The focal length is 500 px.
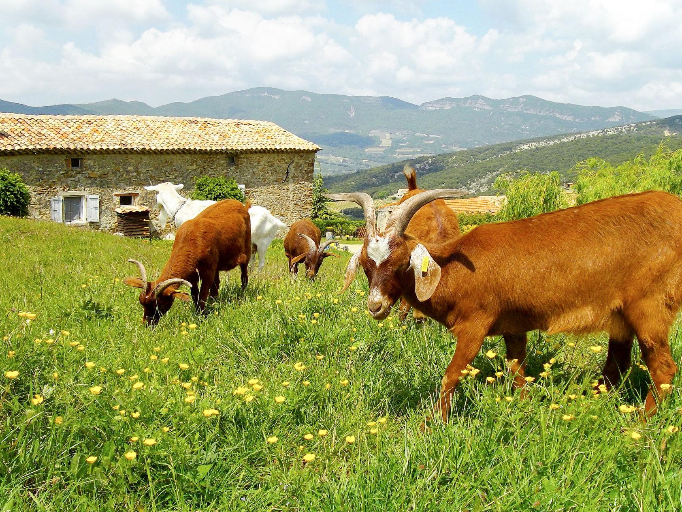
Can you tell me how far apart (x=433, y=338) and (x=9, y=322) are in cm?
364

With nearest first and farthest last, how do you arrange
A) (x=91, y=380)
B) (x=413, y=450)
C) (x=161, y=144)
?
(x=413, y=450)
(x=91, y=380)
(x=161, y=144)

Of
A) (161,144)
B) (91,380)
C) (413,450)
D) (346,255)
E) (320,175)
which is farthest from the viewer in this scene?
(320,175)

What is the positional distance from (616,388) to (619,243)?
3.76 ft

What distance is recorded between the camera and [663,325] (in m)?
3.38

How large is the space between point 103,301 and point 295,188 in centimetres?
2734

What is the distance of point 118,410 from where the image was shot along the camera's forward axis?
9.35 ft

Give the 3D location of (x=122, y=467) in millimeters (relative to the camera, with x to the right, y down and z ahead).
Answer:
(-1093, 1057, 2564)

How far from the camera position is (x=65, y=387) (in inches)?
121

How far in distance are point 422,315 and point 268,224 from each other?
7798mm

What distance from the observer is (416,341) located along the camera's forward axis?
15.6 feet

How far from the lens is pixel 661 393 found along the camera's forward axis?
331cm

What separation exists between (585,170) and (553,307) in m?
18.4

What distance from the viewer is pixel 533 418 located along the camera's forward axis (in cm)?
289

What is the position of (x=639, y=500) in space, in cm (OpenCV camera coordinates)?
(140, 115, 236)

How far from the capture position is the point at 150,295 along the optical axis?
19.7 ft

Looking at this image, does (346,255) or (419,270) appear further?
(346,255)

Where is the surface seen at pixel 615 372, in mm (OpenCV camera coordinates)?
(2197, 929, 4012)

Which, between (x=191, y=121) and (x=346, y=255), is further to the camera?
(x=191, y=121)

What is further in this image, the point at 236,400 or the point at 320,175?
the point at 320,175

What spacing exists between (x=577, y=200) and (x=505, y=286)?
50.6 ft

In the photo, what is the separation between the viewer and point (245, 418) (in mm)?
3145

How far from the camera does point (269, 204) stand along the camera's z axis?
32673mm
